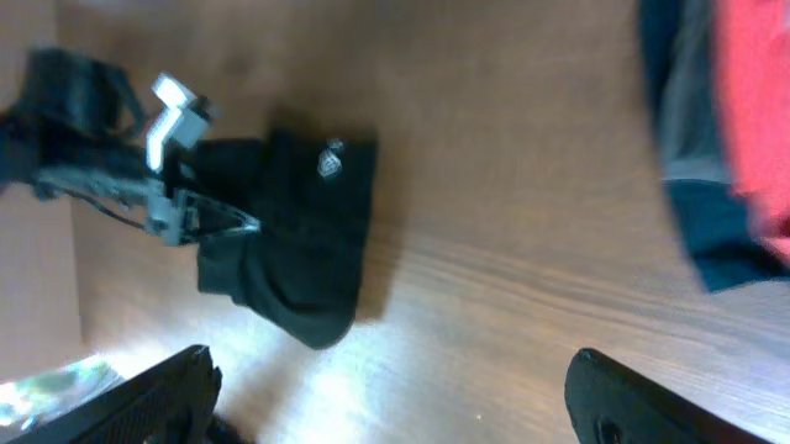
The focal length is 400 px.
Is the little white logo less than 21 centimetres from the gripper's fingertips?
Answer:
no
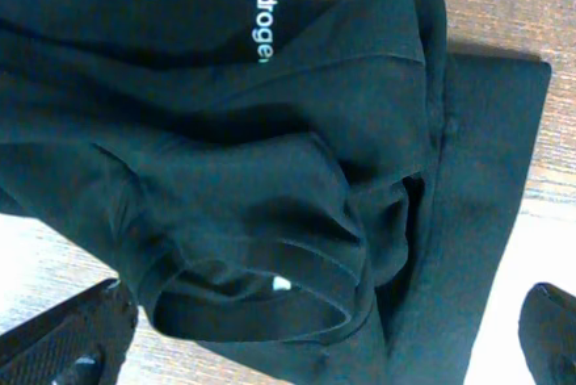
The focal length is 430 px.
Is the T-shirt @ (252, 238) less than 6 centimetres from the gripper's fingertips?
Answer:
no
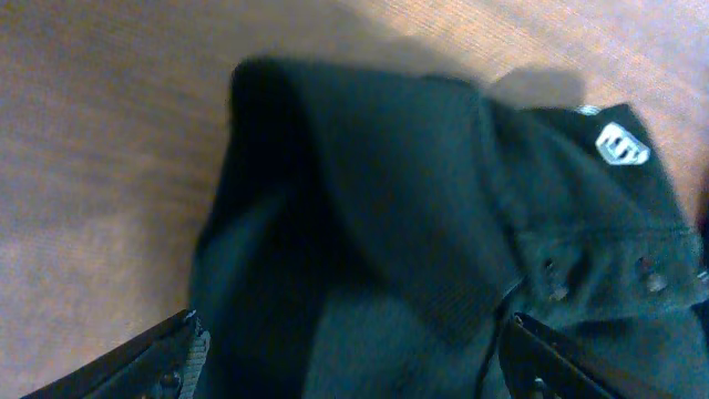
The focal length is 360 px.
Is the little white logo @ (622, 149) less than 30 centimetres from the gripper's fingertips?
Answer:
yes
